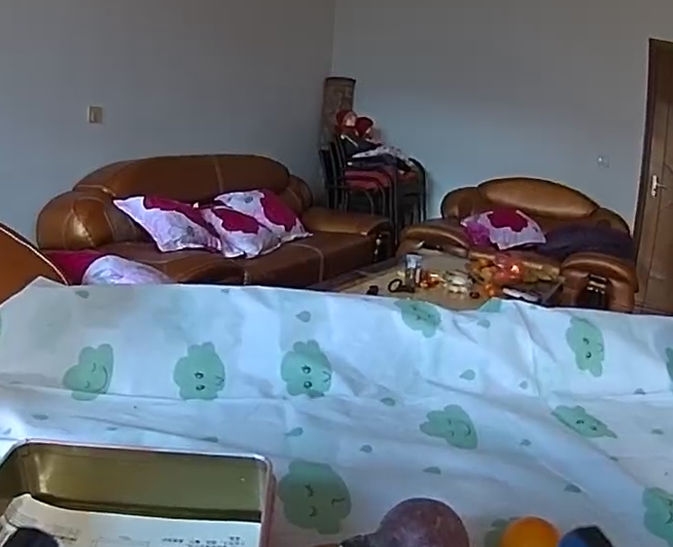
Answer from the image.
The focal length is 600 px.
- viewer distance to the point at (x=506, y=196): 4084mm
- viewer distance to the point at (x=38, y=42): 2449mm
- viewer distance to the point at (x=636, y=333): 576mm
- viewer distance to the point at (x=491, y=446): 420mm
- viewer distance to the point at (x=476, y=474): 381mm
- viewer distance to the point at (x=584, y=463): 388mm
